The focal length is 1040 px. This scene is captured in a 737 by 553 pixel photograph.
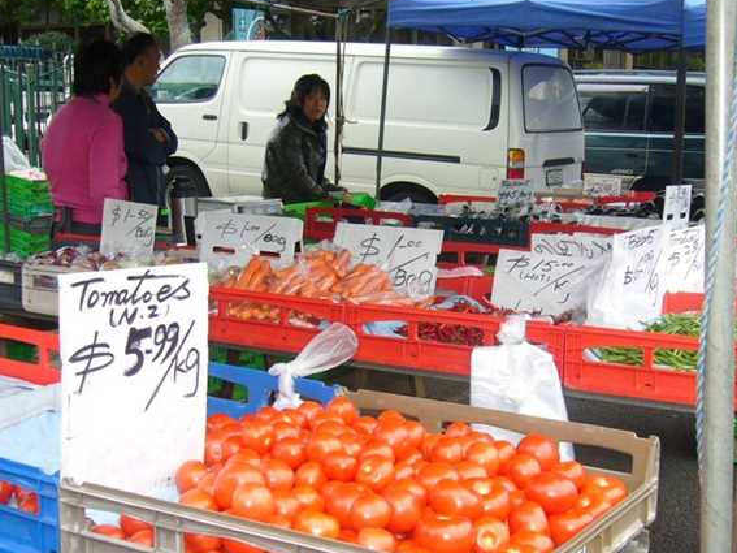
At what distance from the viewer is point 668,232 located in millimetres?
4149

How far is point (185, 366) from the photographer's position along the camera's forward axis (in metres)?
2.40

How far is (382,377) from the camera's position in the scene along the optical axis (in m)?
5.71

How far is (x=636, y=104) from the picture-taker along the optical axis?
14.3 m

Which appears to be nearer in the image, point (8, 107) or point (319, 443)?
point (319, 443)

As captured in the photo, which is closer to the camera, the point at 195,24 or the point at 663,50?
the point at 663,50

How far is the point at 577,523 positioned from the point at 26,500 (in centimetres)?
115

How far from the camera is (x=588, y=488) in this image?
2.32 m

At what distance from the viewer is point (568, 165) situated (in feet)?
37.5

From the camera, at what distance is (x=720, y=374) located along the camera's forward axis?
2292 millimetres

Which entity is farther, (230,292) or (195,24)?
(195,24)

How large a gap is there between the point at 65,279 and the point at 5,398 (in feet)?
3.27

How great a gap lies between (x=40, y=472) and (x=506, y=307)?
2.28 metres

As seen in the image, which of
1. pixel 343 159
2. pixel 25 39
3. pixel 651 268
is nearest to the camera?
pixel 651 268

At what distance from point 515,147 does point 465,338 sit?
24.0ft

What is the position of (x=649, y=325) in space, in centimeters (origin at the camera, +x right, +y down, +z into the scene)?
(102, 18, 373)

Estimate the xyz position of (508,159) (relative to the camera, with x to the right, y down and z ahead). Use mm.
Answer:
(1431, -1192, 10563)

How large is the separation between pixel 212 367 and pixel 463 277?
186 cm

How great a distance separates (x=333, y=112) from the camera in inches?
486

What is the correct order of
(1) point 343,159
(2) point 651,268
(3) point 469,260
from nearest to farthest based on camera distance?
(2) point 651,268 → (3) point 469,260 → (1) point 343,159

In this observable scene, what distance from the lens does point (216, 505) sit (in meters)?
2.19

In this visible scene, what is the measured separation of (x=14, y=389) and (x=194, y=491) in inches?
43.9

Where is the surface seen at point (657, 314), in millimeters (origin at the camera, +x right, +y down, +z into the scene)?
(1115, 146, 3983)
